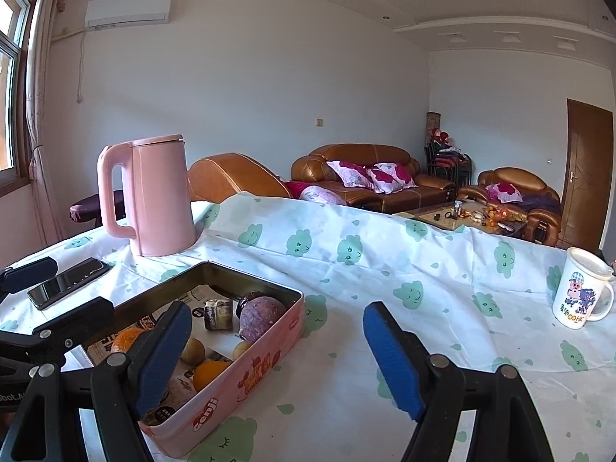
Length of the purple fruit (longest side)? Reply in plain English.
It's about 4.8 cm long.
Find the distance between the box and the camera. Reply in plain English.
That's 17.4 cm.
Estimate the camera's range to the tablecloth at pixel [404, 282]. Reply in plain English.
Approximately 36.0 cm.
